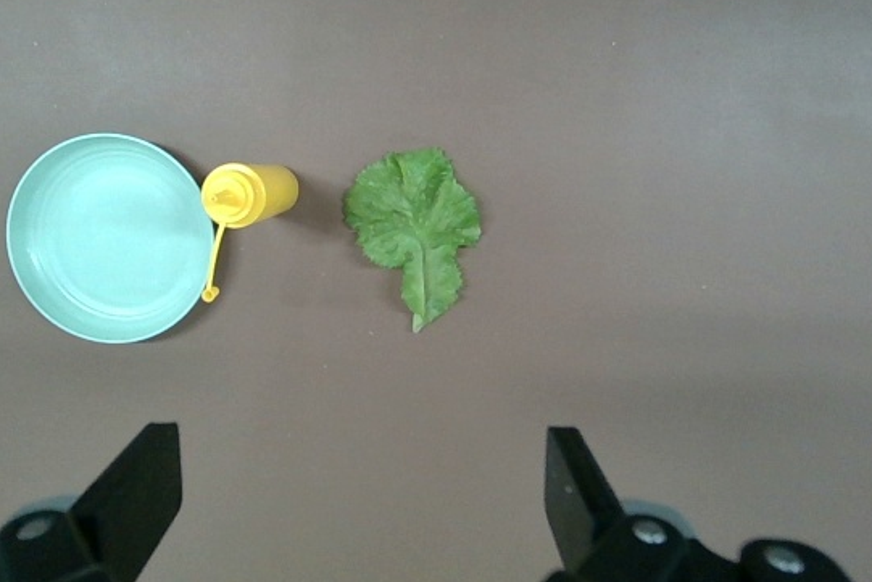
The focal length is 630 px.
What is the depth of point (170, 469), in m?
0.145
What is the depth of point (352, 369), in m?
0.609
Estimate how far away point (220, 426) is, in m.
0.620
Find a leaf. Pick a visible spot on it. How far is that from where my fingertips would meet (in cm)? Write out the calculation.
Where the fingertips would meet: pixel (369, 440), depth ~ 16.4 cm
Leaf: pixel (411, 215), depth ~ 58.2 cm
Forward = object depth - fingertip depth = 58.2 - 16.4 = 41.8 cm
Right of the fingertips ~ 1.2 cm
Down from the fingertips ~ -5.8 cm
Total distance = sqrt(forward**2 + right**2 + down**2) = sqrt(41.8**2 + 1.2**2 + (-5.8)**2) = 42.2 cm
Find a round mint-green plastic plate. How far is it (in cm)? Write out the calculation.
Pixel: (110, 228)
Edge pixels: (109, 134), (109, 342)
Apparent size = 342 - 134 = 208 px
True size ~ 19.7 cm
Depth = focal length * true size / apparent size = 630 * 19.7 / 208 = 59.7 cm
